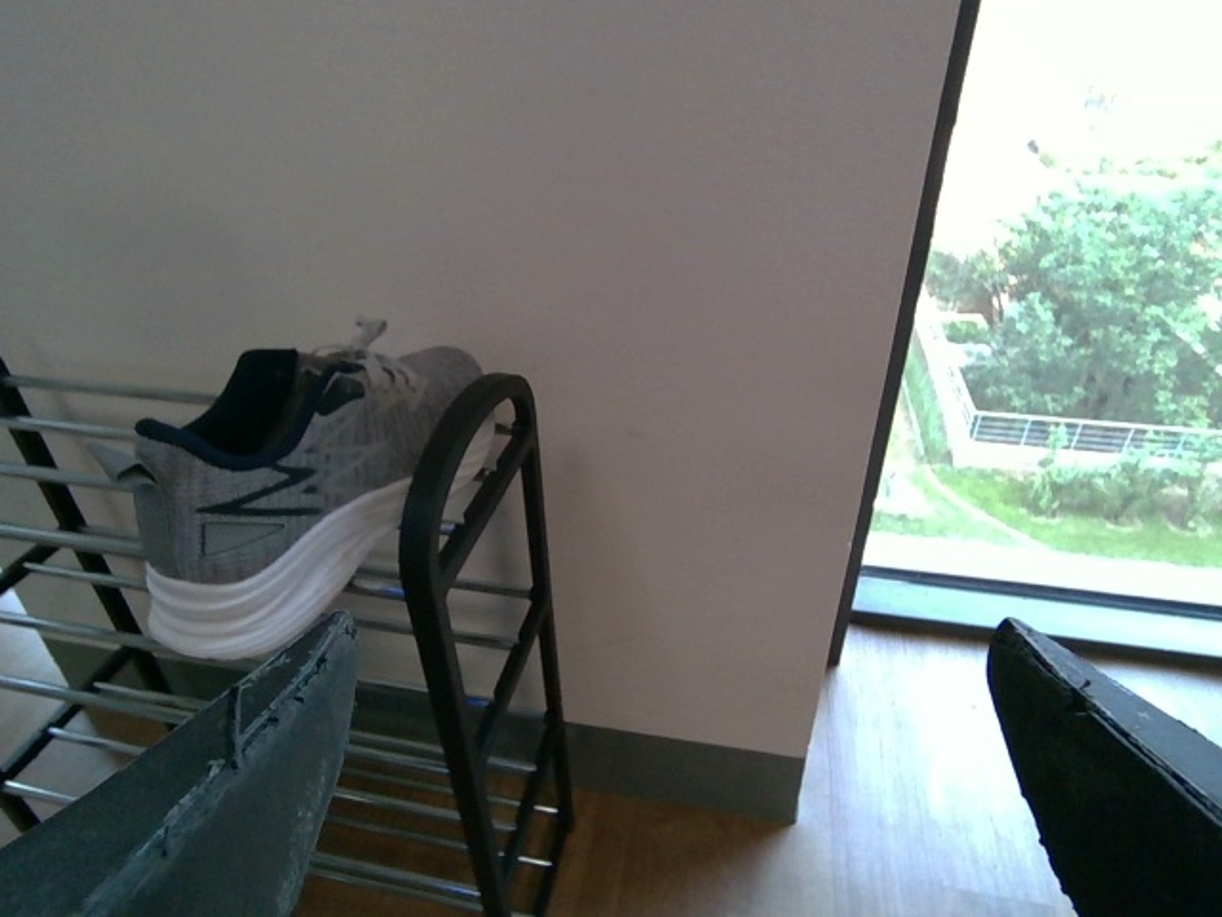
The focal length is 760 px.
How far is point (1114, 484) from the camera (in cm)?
106.3
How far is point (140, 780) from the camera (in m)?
0.068
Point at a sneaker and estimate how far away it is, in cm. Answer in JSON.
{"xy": [264, 497], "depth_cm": 34.8}
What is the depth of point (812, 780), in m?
0.916
